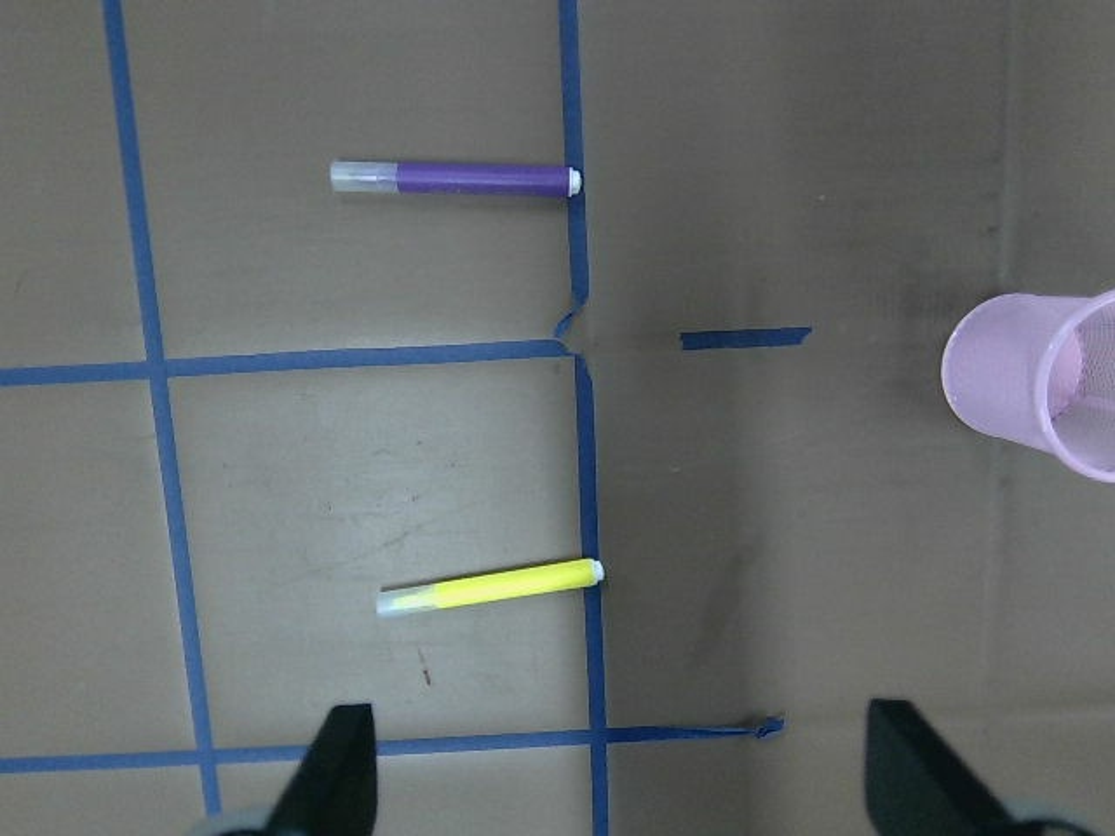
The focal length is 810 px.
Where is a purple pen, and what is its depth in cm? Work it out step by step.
Location: (412, 178)
Endpoints: (331, 175), (580, 182)
Size in the image = √((580 - 331)² + (182 - 175)²) = 249 px
Real size ≈ 13.4 cm
Distance from the camera = focal length × real size / size in the image = 810 × 13.4 / 249 = 43.6 cm
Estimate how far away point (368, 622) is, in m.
0.477
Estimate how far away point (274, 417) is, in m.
0.457
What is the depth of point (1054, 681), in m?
0.493
